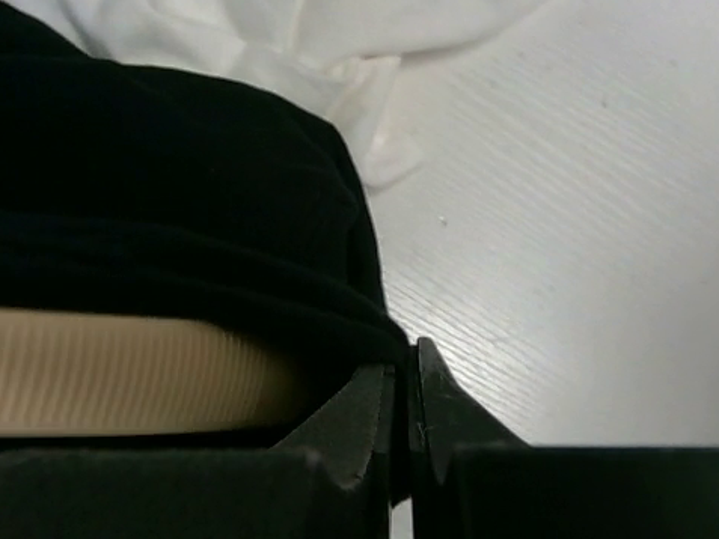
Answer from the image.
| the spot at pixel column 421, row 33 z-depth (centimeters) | 23.0 |
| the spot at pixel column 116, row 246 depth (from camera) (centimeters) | 12.5 |
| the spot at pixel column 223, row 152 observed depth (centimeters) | 16.8 |
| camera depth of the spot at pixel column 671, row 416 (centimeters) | 24.3 |
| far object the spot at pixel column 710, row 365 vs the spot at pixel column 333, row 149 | spot at pixel column 710, row 365 |
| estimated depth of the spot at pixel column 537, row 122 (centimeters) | 25.1 |
